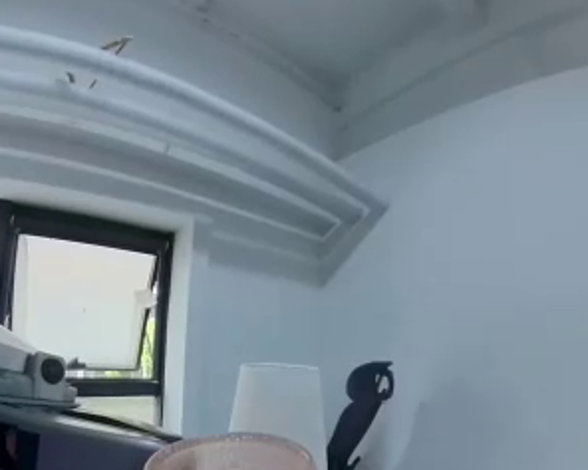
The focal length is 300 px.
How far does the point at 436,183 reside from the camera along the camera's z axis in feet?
5.800

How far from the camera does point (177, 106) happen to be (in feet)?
4.207

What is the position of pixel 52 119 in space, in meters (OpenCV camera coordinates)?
(-0.978, -0.575, 1.083)

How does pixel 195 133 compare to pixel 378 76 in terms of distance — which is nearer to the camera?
pixel 195 133

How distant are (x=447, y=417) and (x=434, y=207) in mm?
1110

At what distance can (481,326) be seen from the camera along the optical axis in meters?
1.327

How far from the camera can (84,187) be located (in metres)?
1.229

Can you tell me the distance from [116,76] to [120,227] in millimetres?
828

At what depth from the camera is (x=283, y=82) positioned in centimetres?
237.4

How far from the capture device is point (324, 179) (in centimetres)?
168.9

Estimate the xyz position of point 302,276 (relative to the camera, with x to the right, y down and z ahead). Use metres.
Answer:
(0.064, 0.276, 2.063)

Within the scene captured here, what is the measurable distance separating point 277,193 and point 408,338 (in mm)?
1112

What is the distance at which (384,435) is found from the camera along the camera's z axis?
1.420m

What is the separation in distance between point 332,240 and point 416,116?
3.259 ft

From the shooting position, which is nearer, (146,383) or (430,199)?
(146,383)

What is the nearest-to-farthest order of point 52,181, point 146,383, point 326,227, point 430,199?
point 52,181 → point 146,383 → point 430,199 → point 326,227

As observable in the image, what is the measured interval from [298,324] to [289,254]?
18.26 inches

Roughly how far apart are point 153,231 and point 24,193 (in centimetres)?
71.4

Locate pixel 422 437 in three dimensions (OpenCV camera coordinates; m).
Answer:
(0.708, 0.964, 1.283)

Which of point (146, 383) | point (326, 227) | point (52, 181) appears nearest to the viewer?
point (52, 181)

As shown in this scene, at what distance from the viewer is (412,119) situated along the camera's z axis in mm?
2024

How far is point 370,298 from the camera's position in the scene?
1.834 meters

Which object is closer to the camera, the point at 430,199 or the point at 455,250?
the point at 455,250
